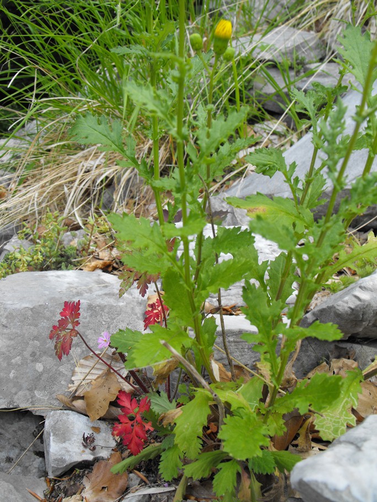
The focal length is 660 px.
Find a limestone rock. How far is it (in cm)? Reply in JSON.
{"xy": [283, 45], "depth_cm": 133.1}
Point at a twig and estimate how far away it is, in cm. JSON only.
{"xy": [198, 378], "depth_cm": 59.0}
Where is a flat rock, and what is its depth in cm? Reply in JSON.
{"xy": [72, 441], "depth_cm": 70.4}
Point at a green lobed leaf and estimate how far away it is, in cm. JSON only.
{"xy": [275, 211], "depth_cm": 62.6}
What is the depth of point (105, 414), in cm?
73.3
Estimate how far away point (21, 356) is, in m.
0.76
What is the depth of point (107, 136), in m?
0.65
